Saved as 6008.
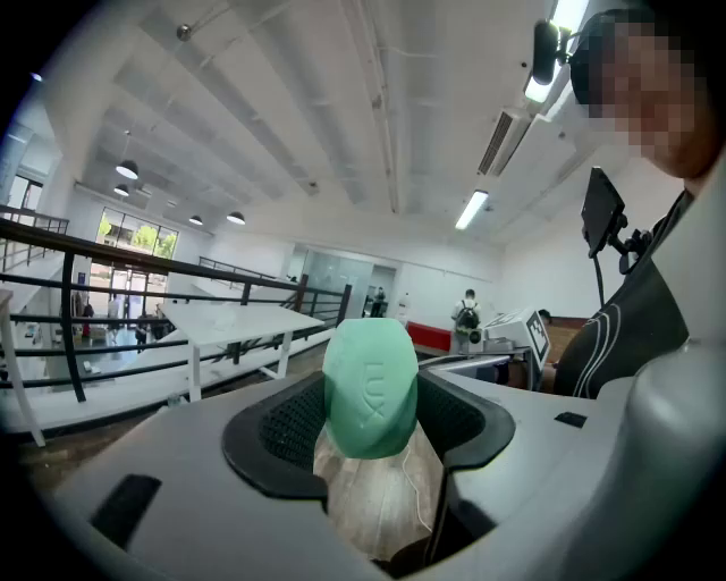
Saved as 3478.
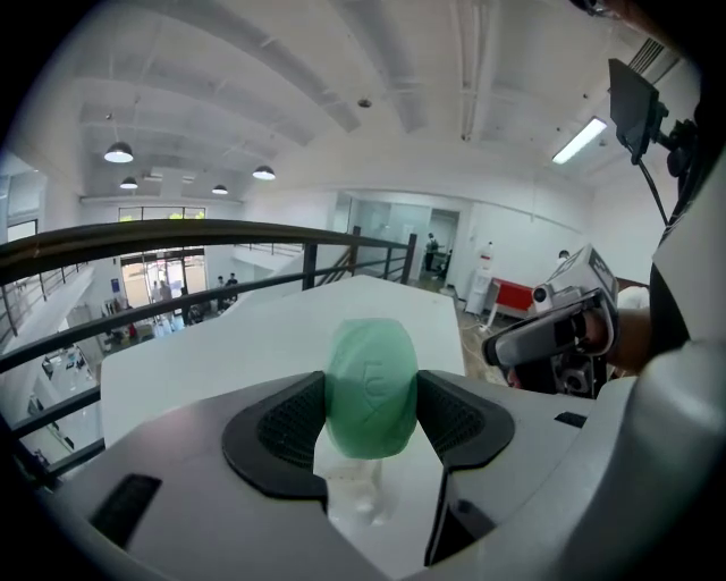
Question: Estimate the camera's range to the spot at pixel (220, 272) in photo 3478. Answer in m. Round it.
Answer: 6.2 metres

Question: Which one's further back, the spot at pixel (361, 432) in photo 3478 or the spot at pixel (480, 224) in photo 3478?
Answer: the spot at pixel (480, 224) in photo 3478

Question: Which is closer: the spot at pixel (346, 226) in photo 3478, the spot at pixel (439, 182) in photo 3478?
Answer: the spot at pixel (439, 182) in photo 3478

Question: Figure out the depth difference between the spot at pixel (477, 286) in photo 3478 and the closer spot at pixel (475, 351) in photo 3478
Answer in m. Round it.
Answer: 1.1 metres

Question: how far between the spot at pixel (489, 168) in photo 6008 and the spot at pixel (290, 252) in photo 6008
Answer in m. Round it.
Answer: 5.9 metres

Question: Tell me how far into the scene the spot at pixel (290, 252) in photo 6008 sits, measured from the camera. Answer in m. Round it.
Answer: 5.7 metres

